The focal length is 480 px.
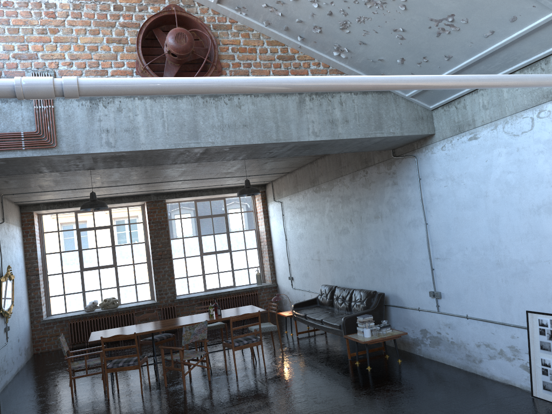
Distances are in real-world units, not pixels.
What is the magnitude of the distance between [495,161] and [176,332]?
31.9 ft

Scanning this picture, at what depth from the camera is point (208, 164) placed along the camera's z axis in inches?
392

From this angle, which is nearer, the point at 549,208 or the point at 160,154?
the point at 549,208

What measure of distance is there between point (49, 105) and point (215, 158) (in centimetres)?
224

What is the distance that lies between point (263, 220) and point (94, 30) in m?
9.64

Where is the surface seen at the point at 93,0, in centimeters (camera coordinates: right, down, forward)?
(-218, -247, 572)

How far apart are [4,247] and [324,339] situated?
7.16m

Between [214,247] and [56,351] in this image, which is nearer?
[56,351]

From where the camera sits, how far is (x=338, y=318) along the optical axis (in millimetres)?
8769

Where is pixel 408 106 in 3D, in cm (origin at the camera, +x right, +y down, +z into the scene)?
(191, -144, 686)

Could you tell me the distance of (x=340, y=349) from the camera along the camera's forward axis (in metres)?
8.90

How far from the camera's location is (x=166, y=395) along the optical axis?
24.3 ft

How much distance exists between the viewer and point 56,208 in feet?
42.2

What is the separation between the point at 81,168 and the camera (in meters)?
6.25

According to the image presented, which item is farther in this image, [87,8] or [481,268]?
[481,268]

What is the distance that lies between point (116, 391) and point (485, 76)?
7.38 metres

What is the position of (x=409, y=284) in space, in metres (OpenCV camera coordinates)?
(2.22, 1.29, 7.94)

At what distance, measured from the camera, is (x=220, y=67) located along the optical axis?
6.09 metres

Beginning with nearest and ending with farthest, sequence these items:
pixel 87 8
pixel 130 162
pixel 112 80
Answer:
pixel 112 80 < pixel 87 8 < pixel 130 162

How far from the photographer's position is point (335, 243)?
10.5 m

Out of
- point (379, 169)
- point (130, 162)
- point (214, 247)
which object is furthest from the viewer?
point (214, 247)

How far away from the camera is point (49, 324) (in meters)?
12.6

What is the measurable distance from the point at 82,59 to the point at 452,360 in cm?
649
